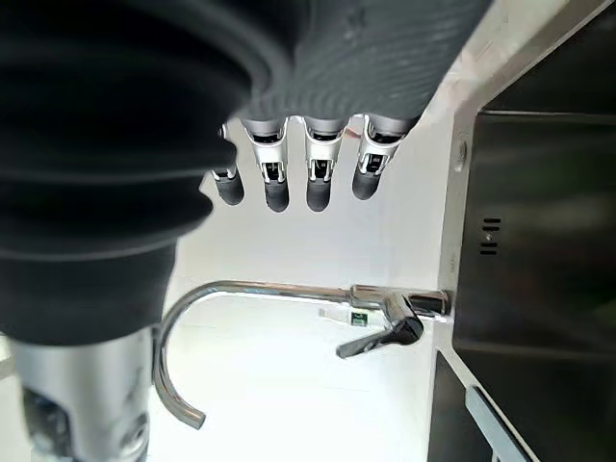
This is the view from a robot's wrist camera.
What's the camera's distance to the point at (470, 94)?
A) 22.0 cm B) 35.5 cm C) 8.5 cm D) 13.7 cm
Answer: B) 35.5 cm
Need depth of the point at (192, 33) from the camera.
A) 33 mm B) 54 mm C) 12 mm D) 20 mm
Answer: B) 54 mm
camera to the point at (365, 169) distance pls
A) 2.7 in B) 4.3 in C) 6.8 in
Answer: C) 6.8 in
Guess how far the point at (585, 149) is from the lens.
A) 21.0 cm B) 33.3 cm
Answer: B) 33.3 cm
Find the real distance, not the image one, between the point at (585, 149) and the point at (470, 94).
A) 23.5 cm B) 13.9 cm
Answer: B) 13.9 cm
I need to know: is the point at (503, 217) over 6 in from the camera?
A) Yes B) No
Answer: A) Yes
